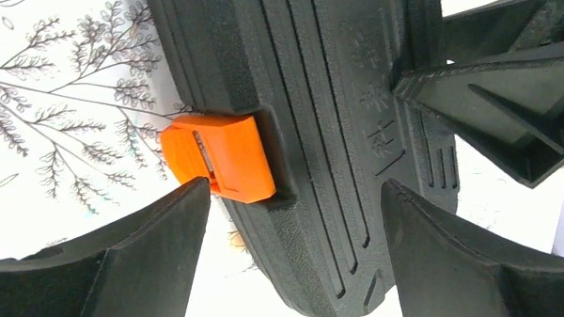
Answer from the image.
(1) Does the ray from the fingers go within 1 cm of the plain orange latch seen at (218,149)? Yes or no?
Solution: No
